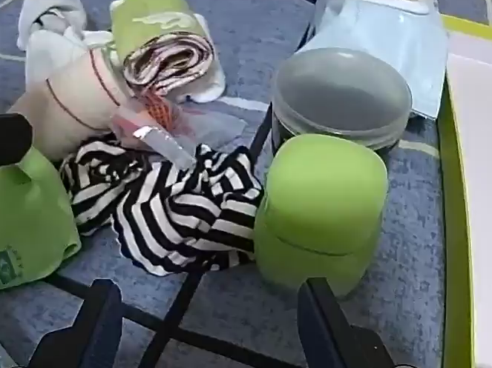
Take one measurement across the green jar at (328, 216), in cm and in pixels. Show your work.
Real size ≈ 4.9 cm
Edges: (260, 203), (382, 227)
Apparent size = √((382 - 260)² + (227 - 203)²) = 124 px
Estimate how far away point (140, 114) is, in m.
0.238
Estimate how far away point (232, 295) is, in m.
0.210
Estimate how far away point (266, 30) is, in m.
0.357
